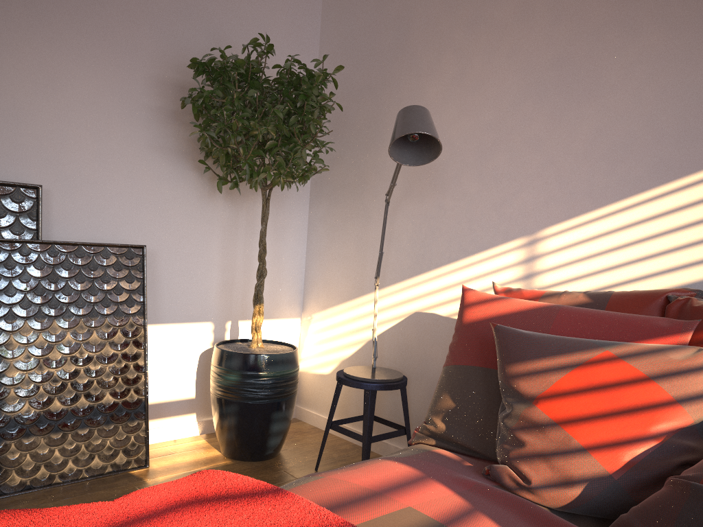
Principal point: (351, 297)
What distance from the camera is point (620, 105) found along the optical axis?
2.25m

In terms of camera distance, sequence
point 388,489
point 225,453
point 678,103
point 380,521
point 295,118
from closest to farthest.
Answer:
point 380,521
point 388,489
point 678,103
point 295,118
point 225,453

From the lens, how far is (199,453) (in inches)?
118

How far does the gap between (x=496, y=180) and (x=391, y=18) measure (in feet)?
3.63

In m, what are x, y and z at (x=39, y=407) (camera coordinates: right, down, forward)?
(-1.28, 0.45, 2.49)

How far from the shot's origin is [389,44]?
3.12 metres

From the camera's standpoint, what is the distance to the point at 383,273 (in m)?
3.17

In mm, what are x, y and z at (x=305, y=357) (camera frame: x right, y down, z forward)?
(-274, 366, 3653)

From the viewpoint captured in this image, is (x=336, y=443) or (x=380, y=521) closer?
(x=380, y=521)

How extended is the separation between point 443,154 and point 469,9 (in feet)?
2.12

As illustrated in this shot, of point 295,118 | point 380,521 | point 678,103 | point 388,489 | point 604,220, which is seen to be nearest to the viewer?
point 380,521

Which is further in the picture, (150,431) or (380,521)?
(150,431)

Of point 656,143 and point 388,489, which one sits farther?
point 656,143

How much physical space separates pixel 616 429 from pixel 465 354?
0.58m

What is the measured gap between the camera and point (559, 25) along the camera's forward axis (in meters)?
2.43

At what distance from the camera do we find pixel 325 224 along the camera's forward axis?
138 inches

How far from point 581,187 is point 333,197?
1479mm

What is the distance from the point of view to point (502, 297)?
2.05 m

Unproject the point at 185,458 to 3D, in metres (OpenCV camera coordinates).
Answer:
(-0.80, 0.78, 2.94)

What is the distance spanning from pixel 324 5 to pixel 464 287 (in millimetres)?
2174

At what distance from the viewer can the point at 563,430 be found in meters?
1.49

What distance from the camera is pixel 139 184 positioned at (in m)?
2.91

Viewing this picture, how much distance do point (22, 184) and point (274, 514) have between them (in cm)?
204
